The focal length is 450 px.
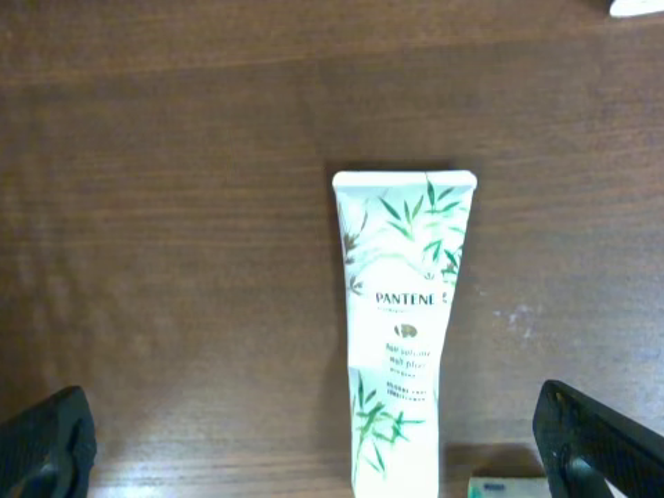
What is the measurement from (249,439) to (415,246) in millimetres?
168

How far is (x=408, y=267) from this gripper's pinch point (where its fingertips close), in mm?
150

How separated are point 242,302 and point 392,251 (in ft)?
0.325

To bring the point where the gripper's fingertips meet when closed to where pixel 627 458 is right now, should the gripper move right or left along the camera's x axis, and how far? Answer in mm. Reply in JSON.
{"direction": "right", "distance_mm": 50}

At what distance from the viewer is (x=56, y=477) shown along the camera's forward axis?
0.267 feet

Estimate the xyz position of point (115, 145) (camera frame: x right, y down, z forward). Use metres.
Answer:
(-0.129, -0.061, 0.263)

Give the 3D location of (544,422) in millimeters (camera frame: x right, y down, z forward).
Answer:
(44, 36, 93)

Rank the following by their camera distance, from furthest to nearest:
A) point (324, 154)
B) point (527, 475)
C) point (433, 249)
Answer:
1. point (527, 475)
2. point (324, 154)
3. point (433, 249)

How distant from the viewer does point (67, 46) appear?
25.4 centimetres

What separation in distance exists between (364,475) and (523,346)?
12.0 cm

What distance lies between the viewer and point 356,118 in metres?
0.254

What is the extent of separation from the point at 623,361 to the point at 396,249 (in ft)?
0.517

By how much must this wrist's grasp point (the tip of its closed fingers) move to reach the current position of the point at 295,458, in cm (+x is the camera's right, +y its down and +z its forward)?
(-2.0, 10.3, 19.6)

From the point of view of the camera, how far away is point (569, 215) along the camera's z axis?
0.257 metres

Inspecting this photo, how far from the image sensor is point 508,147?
0.253 meters

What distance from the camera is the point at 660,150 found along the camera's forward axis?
0.818ft

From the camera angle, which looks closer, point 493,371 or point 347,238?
point 347,238

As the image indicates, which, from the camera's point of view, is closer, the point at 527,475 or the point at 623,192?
the point at 623,192

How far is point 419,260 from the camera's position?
9.28 inches

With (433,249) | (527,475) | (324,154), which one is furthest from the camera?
(527,475)

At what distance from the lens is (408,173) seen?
24.8 centimetres

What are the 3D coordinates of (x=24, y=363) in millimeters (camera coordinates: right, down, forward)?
(-205, 76, 290)

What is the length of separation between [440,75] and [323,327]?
160 mm

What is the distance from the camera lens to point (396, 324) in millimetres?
237

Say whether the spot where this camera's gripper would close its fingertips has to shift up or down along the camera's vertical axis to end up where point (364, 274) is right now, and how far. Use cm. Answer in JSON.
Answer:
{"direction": "up", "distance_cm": 2.0}

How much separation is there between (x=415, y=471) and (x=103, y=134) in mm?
261

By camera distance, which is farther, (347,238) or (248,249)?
(248,249)
